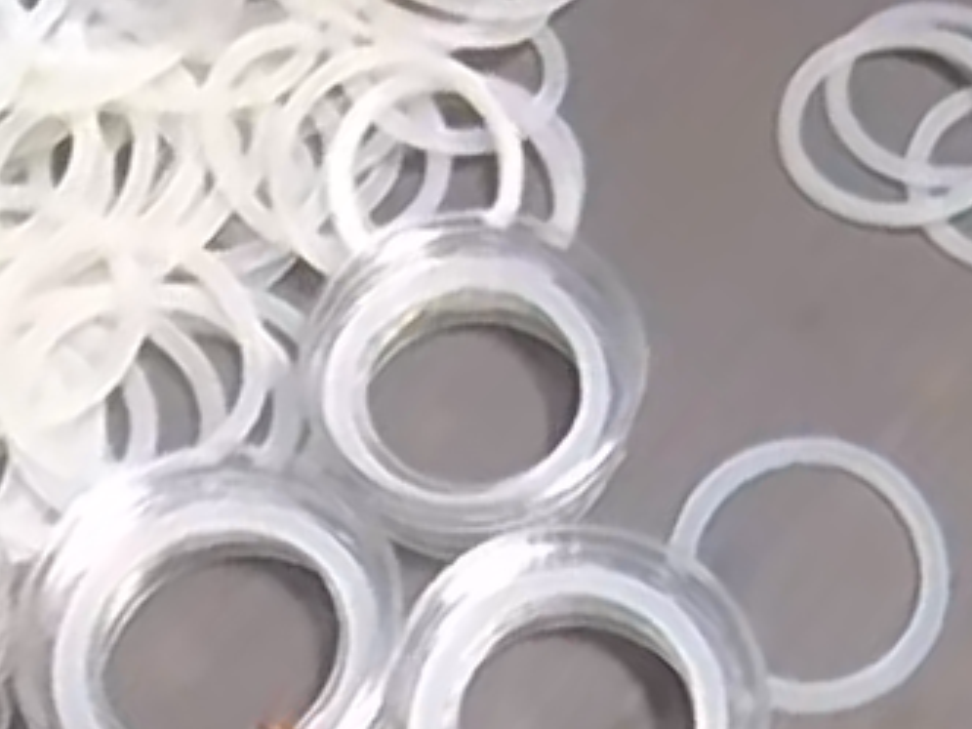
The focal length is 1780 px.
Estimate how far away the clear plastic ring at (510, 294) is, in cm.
37.2
